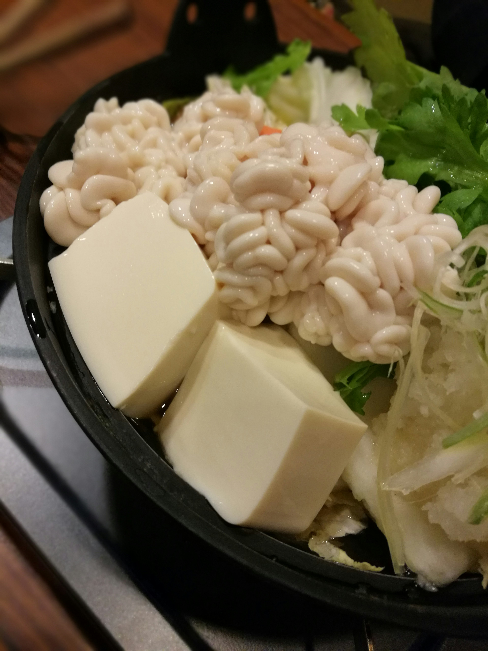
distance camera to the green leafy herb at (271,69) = 31.7 centimeters
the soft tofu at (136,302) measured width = 4.7 centimeters
